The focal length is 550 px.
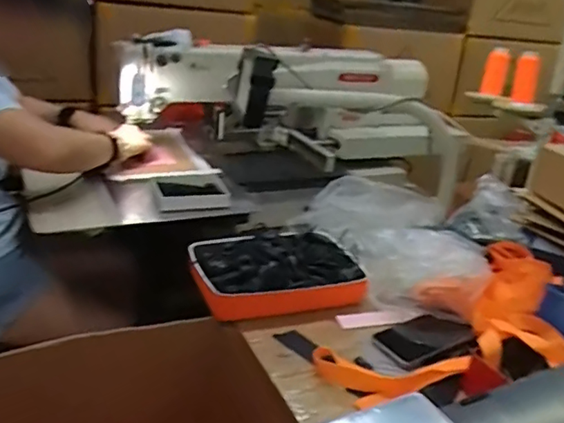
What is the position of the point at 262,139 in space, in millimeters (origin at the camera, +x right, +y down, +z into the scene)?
(-50, -189, 1440)

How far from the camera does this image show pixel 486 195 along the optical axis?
42.22 inches

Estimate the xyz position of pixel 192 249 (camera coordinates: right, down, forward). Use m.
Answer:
(-0.146, 0.062, 0.897)

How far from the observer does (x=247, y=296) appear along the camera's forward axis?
2.596 ft

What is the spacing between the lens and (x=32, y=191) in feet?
3.226

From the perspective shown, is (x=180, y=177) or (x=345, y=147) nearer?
(x=180, y=177)

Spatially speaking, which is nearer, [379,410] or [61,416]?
[379,410]

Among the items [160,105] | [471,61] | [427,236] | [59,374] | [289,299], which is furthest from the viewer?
[471,61]

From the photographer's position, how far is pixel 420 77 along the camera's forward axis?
4.881 feet

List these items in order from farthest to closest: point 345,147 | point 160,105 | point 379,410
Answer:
point 345,147 > point 160,105 > point 379,410

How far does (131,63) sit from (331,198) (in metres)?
0.530

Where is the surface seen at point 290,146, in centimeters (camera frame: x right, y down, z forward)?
(2.1, -16.0, 135.6)

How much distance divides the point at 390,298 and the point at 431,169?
728 millimetres

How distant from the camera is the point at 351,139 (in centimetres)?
137.1

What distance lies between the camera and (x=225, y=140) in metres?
1.386

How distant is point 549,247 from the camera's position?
91.5 centimetres

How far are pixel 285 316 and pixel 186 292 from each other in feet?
1.903

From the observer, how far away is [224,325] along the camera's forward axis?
780mm

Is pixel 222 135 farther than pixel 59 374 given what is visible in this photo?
Yes

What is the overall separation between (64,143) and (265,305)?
0.462m

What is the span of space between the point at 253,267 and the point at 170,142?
552 millimetres

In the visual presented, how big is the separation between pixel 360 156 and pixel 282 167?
0.264 metres

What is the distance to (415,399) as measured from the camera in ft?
1.835
